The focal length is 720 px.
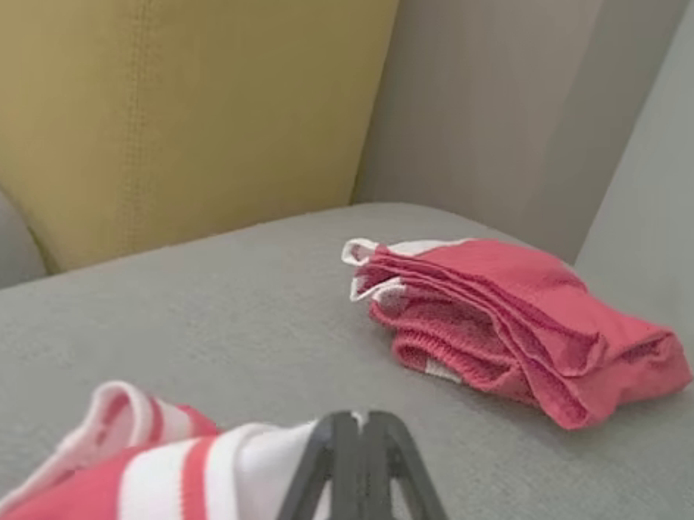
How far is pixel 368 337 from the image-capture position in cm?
40.1

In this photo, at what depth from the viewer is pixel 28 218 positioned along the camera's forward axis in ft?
2.04

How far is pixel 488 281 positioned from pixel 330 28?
349 millimetres

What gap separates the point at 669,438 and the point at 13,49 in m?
0.54

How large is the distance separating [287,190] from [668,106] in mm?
462

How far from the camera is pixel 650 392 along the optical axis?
15.30 inches

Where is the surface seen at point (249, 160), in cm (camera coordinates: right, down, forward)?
(-8.2, -8.2, 62.6)

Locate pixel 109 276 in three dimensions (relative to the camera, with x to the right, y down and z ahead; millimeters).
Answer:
(-139, 11, 427)

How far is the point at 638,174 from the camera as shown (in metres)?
0.88

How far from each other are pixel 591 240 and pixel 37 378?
0.76m

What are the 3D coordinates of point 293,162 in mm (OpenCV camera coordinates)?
(-48, -87, 676)

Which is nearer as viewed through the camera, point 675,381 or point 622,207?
point 675,381

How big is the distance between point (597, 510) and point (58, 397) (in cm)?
24.6

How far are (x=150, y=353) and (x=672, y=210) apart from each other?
2.339 feet

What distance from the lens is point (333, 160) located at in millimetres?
725

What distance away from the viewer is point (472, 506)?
295mm

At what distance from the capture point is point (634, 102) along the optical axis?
823 millimetres

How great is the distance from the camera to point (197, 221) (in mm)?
616

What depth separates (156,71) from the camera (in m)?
0.54
